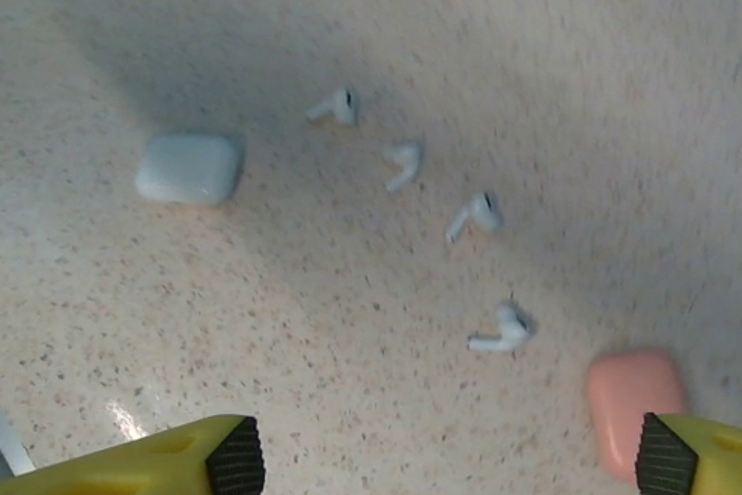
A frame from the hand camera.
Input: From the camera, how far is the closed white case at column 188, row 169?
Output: 0.344 m
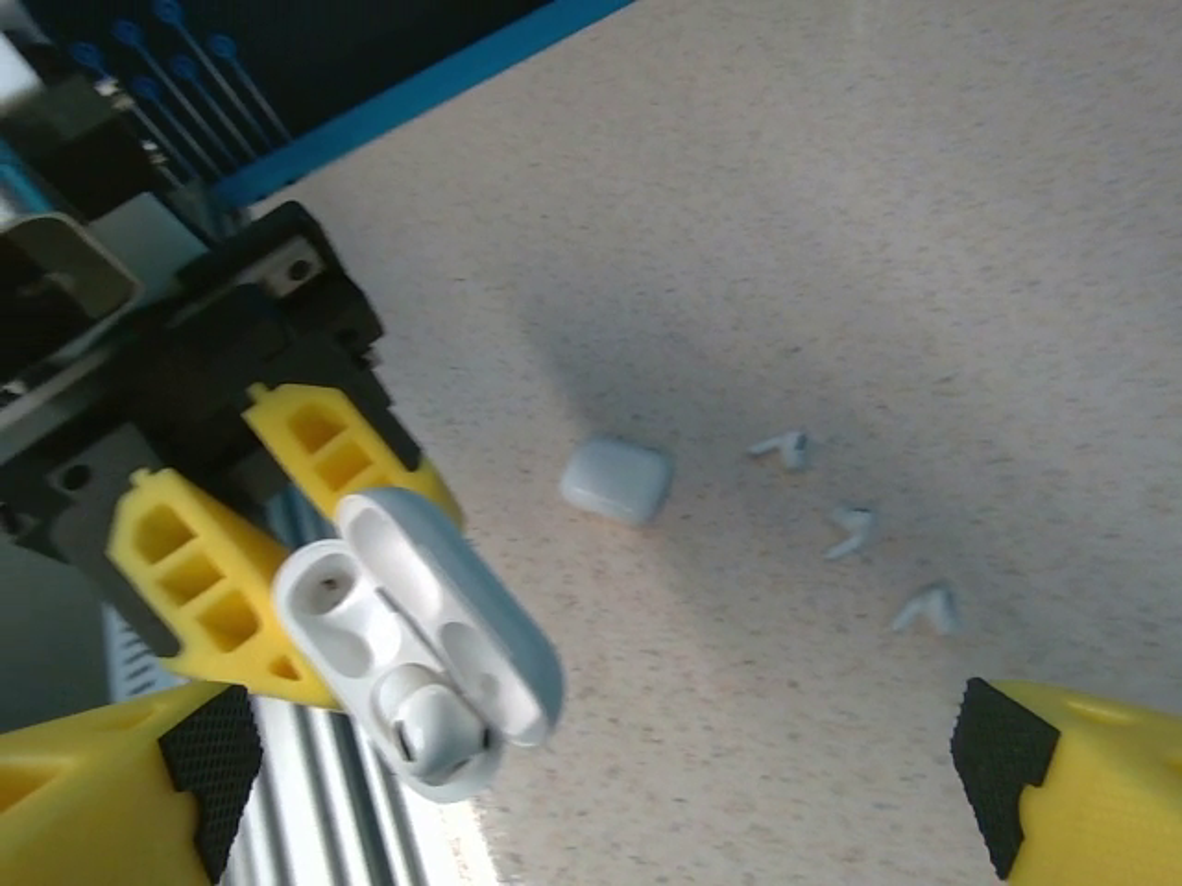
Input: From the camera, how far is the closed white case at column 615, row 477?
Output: 0.405 m
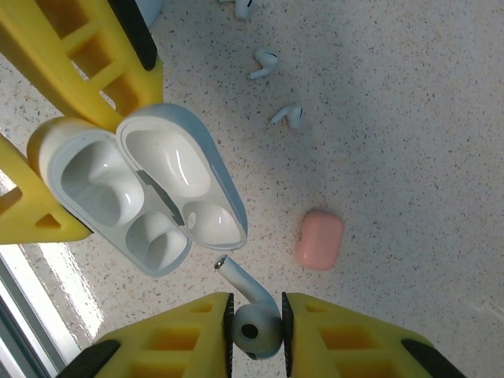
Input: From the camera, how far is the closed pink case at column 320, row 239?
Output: 0.308 m
